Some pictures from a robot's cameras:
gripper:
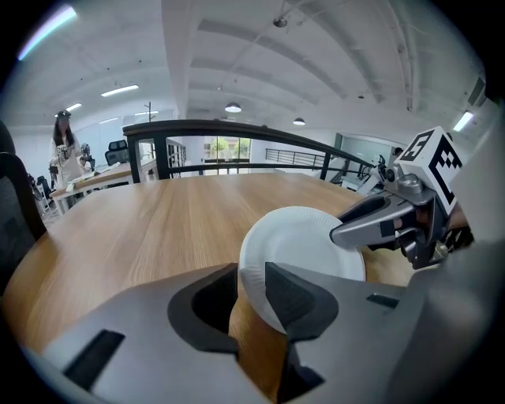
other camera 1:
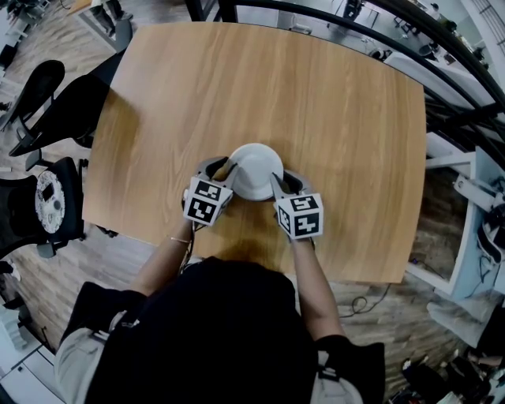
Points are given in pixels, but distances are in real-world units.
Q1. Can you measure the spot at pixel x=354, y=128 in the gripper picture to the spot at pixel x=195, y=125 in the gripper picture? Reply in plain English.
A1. ~5.967 metres

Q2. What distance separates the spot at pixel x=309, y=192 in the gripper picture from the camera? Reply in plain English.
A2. Roughly 0.429 metres.

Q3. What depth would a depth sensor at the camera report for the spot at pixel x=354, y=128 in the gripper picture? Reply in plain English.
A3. About 3.504 metres from the camera.

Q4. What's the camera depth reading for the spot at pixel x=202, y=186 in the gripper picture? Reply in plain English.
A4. About 0.389 metres from the camera.

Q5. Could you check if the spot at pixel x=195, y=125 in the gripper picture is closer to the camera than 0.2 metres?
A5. No

